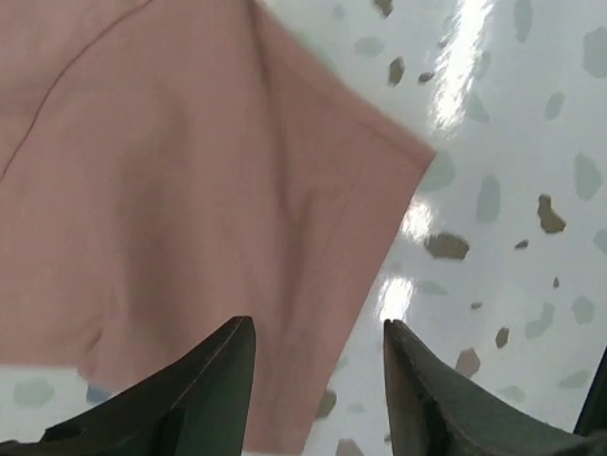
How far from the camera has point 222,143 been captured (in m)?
0.21

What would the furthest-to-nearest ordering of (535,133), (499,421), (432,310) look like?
(432,310), (535,133), (499,421)

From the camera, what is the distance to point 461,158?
212 mm

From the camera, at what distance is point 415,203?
0.713 feet

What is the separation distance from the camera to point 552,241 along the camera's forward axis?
0.717ft

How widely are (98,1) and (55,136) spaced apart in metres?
0.06

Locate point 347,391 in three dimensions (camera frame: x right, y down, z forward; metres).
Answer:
(0.021, 0.078, 0.240)

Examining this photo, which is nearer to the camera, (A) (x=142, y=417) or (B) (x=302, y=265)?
(A) (x=142, y=417)

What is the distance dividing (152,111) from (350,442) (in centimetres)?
17.8

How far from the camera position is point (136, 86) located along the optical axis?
0.21 metres

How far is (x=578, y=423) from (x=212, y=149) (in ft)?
0.71

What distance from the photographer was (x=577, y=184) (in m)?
0.21

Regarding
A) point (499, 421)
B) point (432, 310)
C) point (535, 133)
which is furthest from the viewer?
point (432, 310)

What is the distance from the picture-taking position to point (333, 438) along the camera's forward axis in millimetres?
246

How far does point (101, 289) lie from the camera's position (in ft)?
0.76

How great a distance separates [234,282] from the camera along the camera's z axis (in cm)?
22.9

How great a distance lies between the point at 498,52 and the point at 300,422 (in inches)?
7.43

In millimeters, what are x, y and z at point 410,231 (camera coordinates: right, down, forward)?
(47, 2, 220)

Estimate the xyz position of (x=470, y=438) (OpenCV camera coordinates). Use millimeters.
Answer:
(21, 27, 63)

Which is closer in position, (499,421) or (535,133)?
(499,421)

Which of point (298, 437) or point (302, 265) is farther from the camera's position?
point (298, 437)

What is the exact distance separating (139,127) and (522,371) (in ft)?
0.67

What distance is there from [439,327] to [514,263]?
0.04 meters
